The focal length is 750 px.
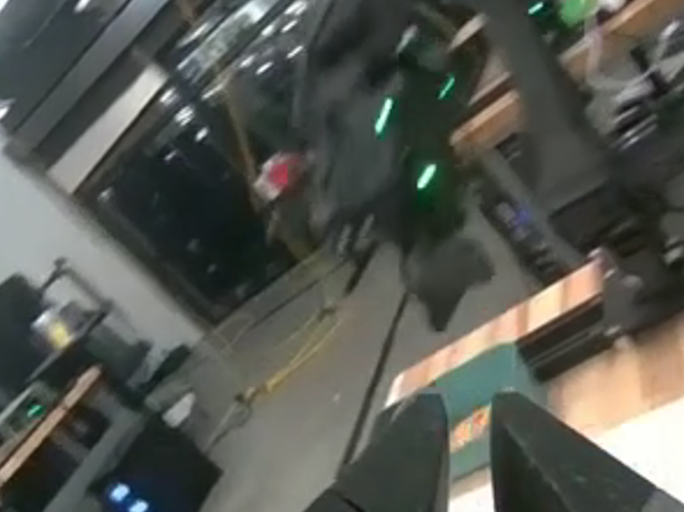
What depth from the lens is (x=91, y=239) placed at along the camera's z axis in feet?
16.587

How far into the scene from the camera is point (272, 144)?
190.54 inches

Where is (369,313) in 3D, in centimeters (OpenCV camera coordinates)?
(16.0, 32.0, 411.7)

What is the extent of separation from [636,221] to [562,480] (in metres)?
0.621

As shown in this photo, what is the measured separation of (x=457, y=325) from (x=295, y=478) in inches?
36.75

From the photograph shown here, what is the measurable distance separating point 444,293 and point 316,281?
4.581 metres

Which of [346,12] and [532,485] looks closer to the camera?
[532,485]

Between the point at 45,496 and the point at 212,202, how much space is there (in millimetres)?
2155

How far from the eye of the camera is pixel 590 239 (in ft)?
2.164

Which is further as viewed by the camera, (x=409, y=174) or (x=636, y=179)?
(x=636, y=179)

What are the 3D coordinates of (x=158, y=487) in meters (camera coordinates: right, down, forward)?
(-0.871, 1.113, 3.624)

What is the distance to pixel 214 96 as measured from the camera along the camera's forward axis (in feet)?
15.634

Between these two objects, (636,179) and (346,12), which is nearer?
(346,12)

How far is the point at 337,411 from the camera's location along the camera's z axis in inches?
132.20

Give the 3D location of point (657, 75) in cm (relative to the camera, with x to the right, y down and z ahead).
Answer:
(129.2, -74.0, 300.4)

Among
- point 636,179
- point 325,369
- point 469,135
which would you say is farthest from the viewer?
point 325,369

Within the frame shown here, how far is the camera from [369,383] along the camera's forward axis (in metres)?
3.350

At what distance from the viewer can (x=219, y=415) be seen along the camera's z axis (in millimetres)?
4531

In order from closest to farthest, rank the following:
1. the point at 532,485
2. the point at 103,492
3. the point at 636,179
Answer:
the point at 532,485 < the point at 636,179 < the point at 103,492

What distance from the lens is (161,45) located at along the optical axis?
467.4 cm

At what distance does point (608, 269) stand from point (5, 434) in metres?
3.565

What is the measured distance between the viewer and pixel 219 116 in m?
4.812

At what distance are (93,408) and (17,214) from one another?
1561 millimetres
